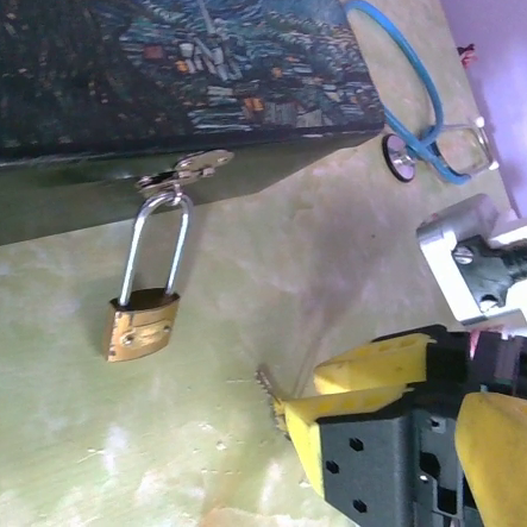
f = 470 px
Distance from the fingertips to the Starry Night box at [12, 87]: 8.2 centimeters.
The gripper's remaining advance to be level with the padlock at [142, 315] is 7.4 centimeters.
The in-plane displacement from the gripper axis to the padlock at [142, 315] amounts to 3.2 centimeters to the left and 4.0 centimeters down.
